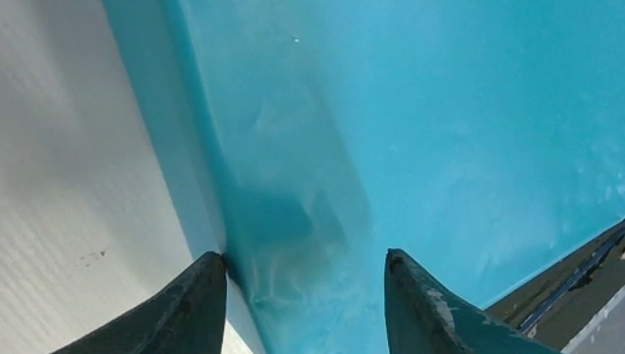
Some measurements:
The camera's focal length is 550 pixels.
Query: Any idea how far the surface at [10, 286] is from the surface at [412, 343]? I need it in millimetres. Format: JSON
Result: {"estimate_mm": 134}
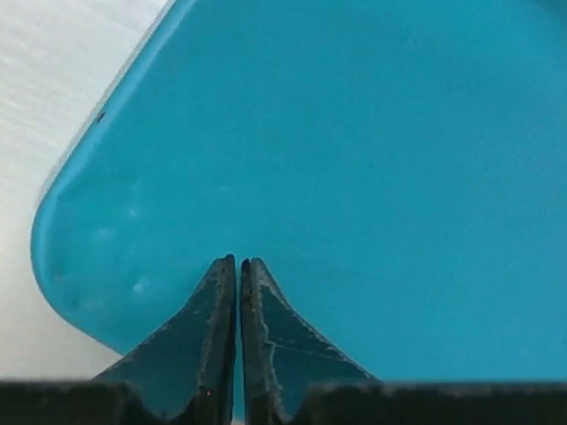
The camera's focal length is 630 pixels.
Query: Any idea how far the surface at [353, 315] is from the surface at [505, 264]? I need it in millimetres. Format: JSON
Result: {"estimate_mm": 50}
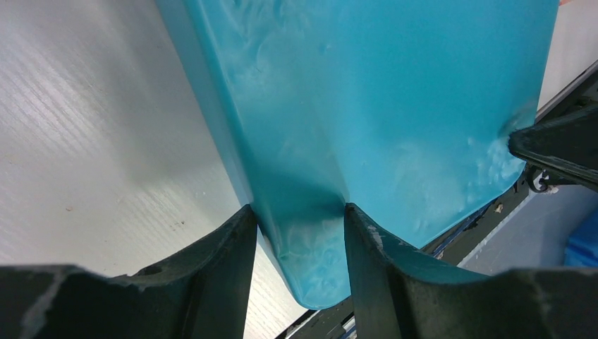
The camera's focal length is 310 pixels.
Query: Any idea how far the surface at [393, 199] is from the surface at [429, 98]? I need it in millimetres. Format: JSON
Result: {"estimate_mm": 54}
